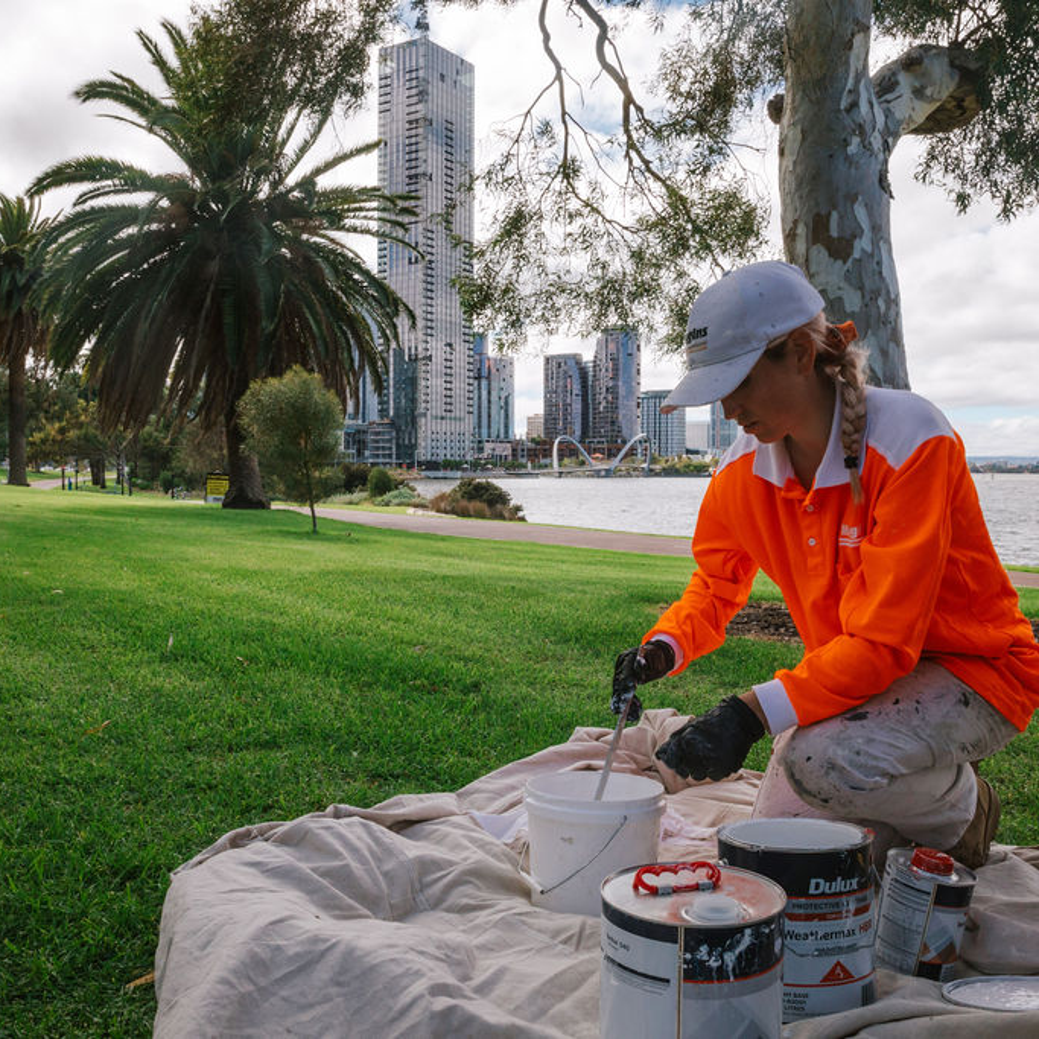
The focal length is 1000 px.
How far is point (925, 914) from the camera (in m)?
2.26
